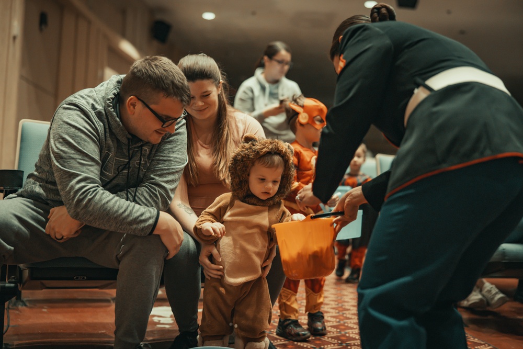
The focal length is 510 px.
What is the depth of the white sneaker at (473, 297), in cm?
299.0
